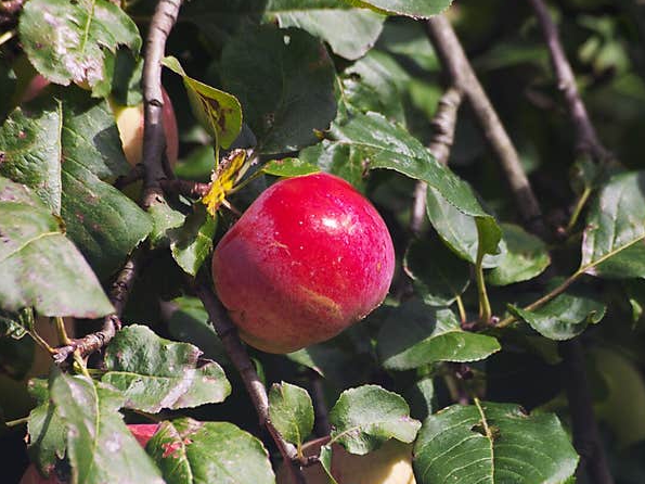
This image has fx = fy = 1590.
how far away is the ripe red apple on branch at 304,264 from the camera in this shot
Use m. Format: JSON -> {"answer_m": 0.579}
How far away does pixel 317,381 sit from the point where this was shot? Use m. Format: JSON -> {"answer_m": 0.687}
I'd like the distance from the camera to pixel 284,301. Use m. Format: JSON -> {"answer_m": 0.581}
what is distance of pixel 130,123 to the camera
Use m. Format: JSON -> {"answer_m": 0.638}
